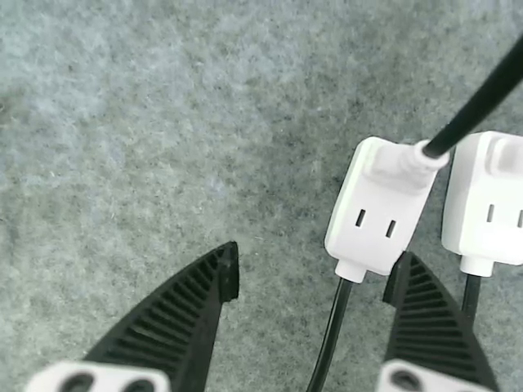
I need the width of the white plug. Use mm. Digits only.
31
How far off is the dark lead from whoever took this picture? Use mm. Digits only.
73
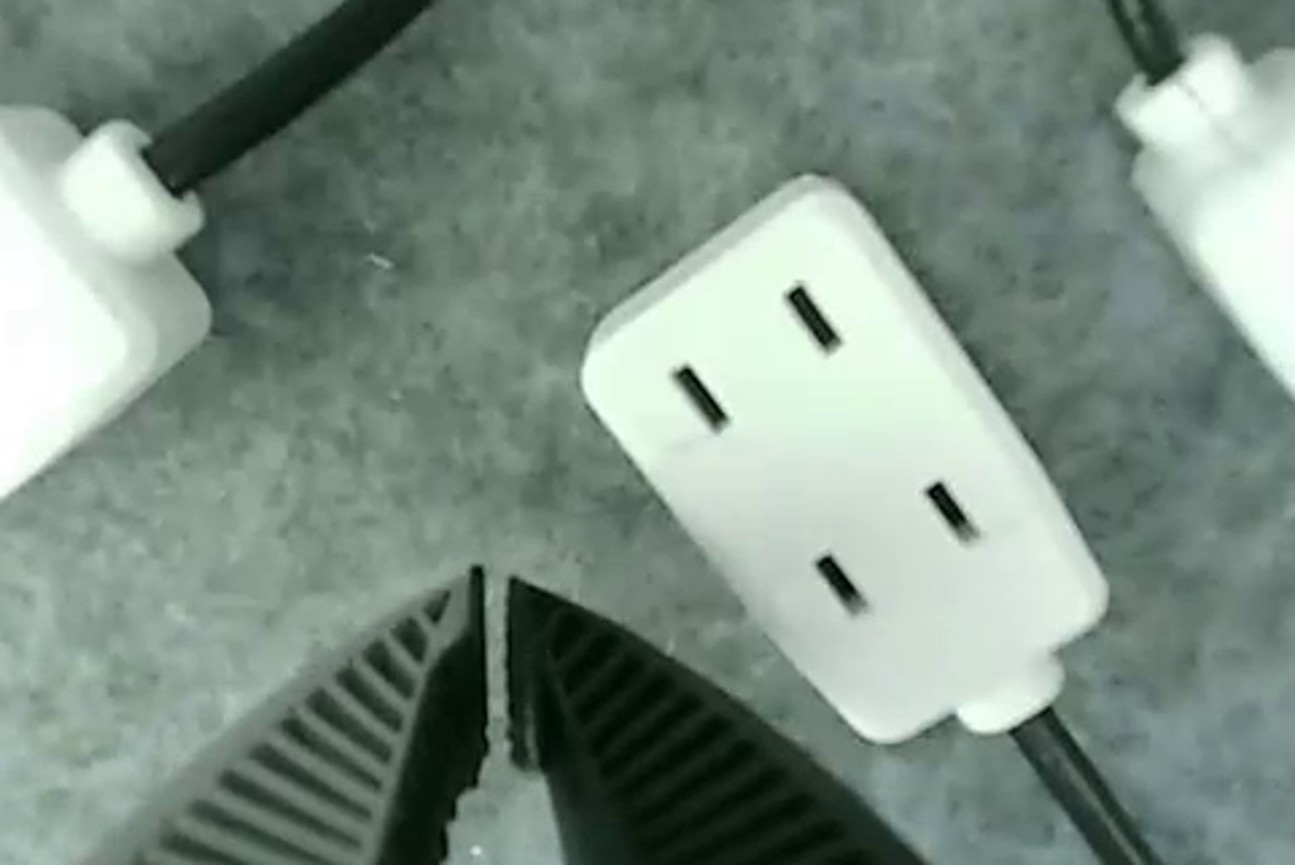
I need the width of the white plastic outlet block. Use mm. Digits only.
29
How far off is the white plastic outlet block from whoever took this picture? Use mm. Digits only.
109
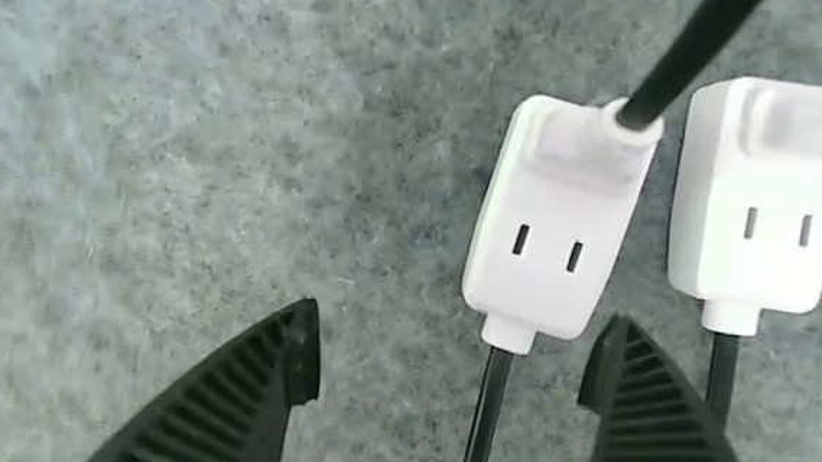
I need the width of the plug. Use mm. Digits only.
31
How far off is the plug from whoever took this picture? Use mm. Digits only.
123
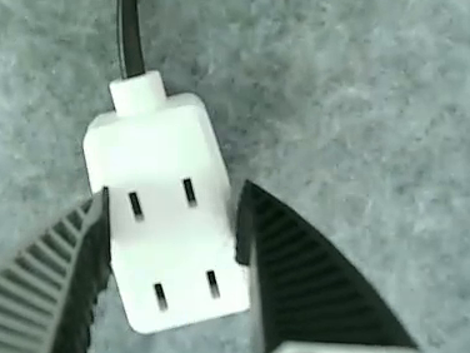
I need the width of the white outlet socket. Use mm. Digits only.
26
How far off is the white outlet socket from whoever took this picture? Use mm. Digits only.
117
